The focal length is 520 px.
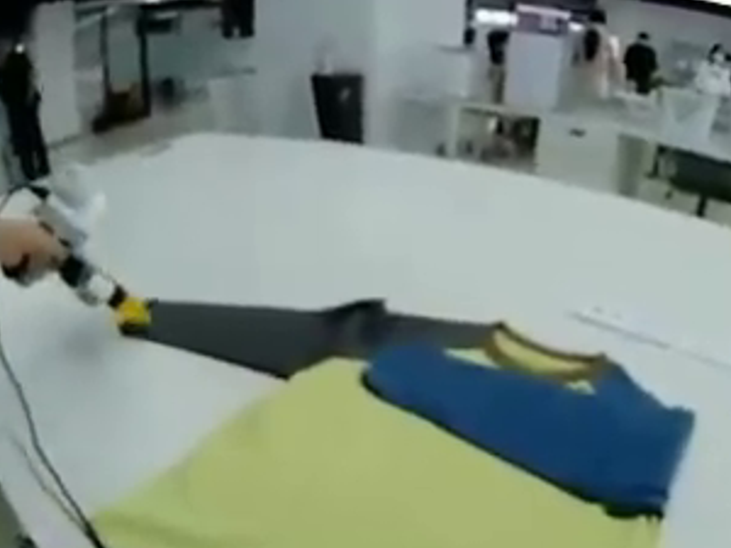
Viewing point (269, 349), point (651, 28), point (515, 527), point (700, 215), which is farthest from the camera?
point (651, 28)

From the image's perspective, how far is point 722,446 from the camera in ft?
1.192

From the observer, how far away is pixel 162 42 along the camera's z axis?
5.506 m

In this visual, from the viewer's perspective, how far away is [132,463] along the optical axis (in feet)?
1.267

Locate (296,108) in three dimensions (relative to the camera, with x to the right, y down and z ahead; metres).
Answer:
(-0.447, -1.026, 3.077)

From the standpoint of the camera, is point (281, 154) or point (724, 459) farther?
point (281, 154)

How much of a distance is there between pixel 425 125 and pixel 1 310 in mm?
2867

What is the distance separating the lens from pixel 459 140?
3203 mm

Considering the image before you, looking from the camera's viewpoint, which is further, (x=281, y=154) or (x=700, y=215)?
(x=700, y=215)

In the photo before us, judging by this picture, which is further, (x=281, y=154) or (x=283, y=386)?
(x=281, y=154)

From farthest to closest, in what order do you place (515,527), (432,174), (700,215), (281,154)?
(700,215) → (281,154) → (432,174) → (515,527)

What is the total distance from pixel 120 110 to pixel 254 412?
6.248 metres

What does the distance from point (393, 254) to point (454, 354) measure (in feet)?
0.899

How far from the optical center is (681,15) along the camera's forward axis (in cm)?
510.0

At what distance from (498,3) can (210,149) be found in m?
5.377

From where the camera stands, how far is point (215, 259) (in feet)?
2.507

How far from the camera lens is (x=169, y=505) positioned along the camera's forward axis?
0.344 m

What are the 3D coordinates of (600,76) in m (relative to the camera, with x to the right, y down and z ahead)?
(1.957, -1.780, 3.931)

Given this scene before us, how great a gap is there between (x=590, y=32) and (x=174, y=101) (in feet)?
15.242

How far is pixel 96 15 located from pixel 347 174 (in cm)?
576.7

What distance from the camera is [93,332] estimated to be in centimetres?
58.6

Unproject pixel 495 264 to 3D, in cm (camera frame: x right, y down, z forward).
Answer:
(18.6, -1.6, 72.6)

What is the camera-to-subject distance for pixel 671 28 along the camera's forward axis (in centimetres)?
522.8
